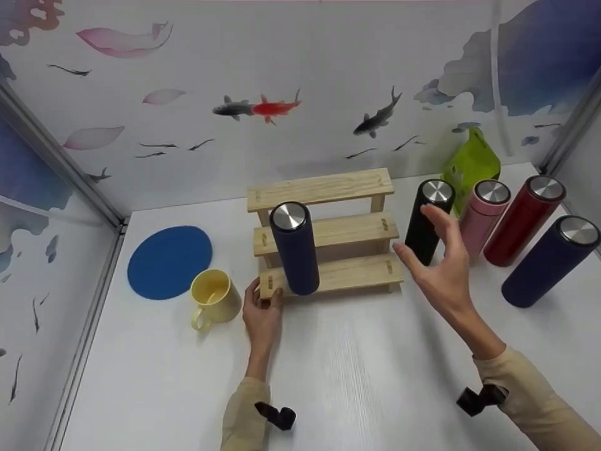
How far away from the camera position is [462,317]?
0.42 meters

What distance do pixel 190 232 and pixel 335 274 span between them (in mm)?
407

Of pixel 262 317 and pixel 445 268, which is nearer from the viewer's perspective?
pixel 445 268

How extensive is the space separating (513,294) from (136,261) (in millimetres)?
853

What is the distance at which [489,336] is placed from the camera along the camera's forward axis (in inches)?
16.13

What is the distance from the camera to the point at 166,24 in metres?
0.58

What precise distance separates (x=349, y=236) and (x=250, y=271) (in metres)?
0.26

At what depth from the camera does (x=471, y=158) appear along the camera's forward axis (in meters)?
0.76

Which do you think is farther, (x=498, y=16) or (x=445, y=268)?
(x=498, y=16)

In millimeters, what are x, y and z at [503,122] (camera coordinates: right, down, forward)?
(491, -248, 790)

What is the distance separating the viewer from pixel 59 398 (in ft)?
2.33

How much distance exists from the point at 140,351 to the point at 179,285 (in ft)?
0.53

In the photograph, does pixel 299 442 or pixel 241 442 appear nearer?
pixel 241 442

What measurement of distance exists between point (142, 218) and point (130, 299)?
239mm

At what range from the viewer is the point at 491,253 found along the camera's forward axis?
0.72 m

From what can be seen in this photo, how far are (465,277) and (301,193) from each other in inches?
14.10

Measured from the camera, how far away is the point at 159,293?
78.0 centimetres

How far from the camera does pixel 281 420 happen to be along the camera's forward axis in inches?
21.06

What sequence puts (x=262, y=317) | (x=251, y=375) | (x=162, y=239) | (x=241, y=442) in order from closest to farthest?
(x=241, y=442), (x=251, y=375), (x=262, y=317), (x=162, y=239)

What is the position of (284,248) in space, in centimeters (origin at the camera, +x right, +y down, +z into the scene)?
(-2.6, 3.9, 55.7)

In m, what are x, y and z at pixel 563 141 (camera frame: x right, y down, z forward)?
(0.659, -0.209, 0.816)

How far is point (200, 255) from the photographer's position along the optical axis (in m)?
0.83

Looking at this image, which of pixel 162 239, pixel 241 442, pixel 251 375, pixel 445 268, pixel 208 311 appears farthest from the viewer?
pixel 162 239
